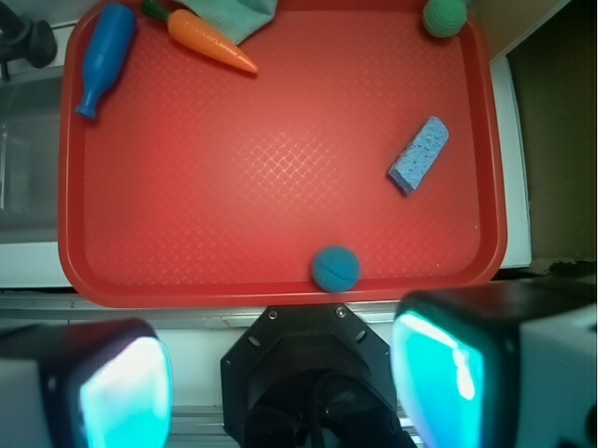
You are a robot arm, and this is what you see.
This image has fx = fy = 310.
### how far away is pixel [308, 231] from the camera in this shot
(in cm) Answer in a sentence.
Pixel [308, 231] sits about 28.3 centimetres away.

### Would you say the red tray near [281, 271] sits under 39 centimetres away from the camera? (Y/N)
Y

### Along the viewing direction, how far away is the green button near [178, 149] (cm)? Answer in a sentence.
I can't find the green button in this picture.

